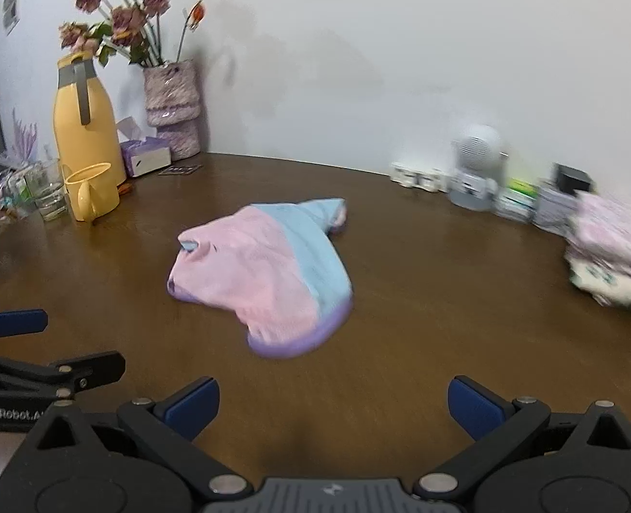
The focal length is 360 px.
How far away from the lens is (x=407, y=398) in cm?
25.0

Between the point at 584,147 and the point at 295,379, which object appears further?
the point at 584,147

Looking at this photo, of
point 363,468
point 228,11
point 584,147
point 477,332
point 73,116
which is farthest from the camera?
point 228,11

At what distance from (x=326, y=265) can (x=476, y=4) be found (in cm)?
48.9

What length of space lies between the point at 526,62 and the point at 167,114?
2.374ft

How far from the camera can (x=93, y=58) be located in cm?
60.3

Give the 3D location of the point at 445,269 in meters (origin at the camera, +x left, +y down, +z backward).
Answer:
(-0.148, 0.013, -0.393)

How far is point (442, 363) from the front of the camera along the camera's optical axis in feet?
0.910

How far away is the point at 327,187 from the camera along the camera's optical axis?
1.988 feet

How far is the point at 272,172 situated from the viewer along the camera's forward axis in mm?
678

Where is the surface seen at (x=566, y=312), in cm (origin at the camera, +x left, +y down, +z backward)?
(-27.2, 5.4, -32.1)

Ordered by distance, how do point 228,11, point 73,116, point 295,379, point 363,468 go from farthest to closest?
point 228,11, point 73,116, point 295,379, point 363,468

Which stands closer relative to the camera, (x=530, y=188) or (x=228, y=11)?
(x=530, y=188)

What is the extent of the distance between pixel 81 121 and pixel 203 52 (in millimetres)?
337

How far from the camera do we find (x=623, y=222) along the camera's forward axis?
31.1cm

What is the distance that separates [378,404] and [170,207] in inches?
18.43

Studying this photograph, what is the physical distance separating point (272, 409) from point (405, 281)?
0.199m

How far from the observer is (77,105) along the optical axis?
1.769 ft

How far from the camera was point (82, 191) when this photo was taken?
503mm

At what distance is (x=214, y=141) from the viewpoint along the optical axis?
0.846m

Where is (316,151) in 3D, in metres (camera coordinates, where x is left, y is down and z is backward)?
(0.000, -0.215, -0.720)

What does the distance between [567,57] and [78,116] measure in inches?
33.48
